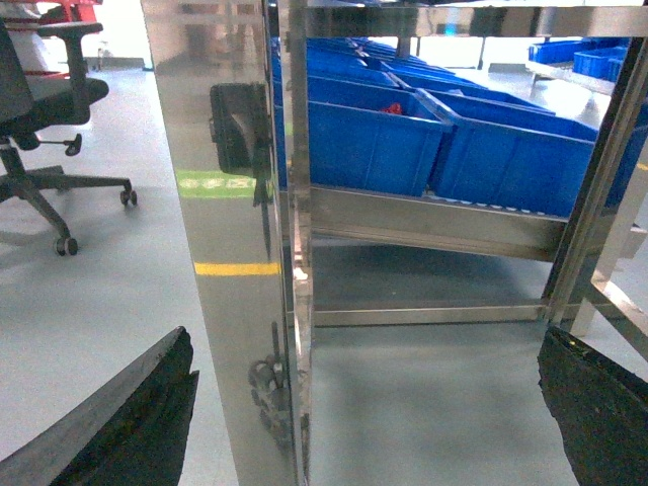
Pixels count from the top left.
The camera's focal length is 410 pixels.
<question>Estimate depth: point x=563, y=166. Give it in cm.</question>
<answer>86.5 cm</answer>
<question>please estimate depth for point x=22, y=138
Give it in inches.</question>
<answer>46.2 in</answer>
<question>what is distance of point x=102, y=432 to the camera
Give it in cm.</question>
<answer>6.5 cm</answer>
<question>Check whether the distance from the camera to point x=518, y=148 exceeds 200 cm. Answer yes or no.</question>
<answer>No</answer>
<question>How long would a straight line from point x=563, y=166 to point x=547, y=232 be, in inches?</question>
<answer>5.7 in</answer>
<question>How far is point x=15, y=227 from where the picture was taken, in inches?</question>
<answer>54.1 in</answer>
